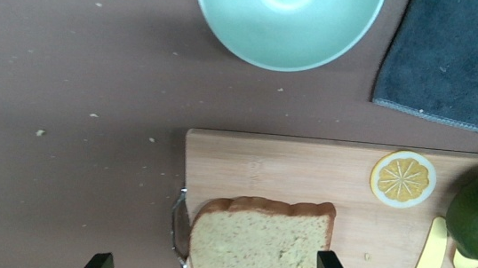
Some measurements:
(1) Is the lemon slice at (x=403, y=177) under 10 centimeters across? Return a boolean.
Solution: True
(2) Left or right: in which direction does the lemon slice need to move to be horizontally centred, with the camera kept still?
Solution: left
